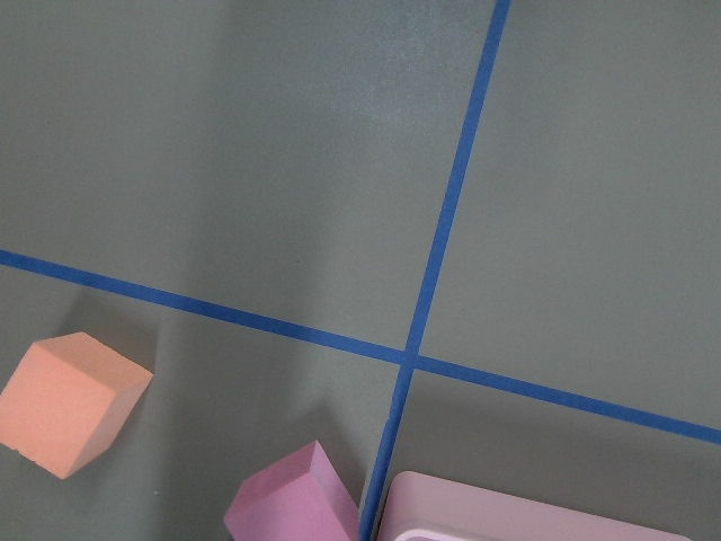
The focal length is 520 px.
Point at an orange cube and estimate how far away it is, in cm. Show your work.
Position in the image: (70, 400)
Edges: (31, 460), (102, 343)
Size in the image = sqrt((102 - 31)^2 + (460 - 343)^2) = 137 px
Real size ≈ 8.3 cm
Distance = focal length * real size / size in the image = 520 * 8.3 / 137 = 31.5 cm
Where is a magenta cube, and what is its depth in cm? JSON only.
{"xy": [294, 496], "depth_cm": 31.1}
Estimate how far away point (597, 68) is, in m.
0.366
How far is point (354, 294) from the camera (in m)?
0.368
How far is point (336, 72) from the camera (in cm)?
36.4
